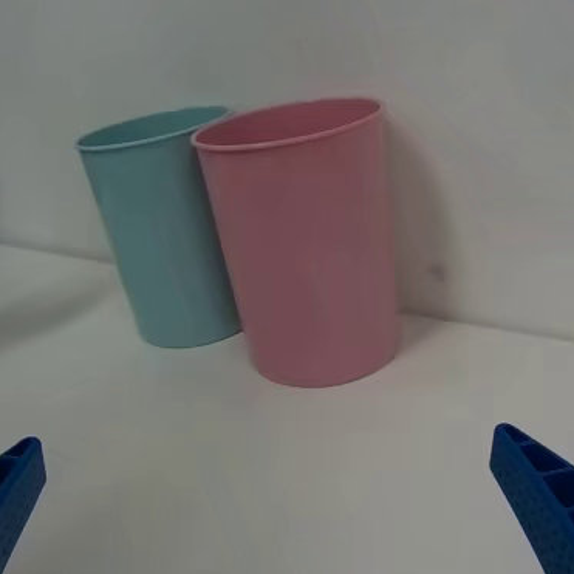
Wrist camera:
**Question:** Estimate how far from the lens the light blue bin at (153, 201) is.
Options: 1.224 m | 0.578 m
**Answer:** 0.578 m

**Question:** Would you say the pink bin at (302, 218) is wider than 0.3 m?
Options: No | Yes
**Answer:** No

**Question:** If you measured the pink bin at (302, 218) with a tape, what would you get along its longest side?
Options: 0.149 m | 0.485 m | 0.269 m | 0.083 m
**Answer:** 0.269 m

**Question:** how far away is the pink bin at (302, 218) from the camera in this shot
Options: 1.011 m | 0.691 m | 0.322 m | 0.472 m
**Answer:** 0.472 m

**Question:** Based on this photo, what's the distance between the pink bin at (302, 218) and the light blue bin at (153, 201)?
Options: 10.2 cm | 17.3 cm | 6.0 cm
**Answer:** 17.3 cm

